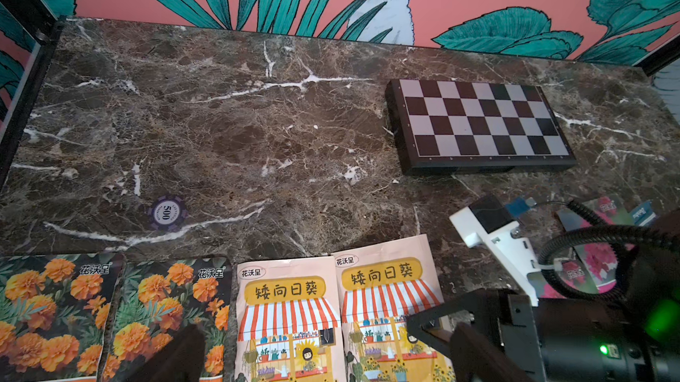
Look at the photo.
Output the position of the purple poker chip minus the position of the fingertips, along camera axes x right, y down, z forward, in cm.
Answer: -18.0, -2.9, 19.9
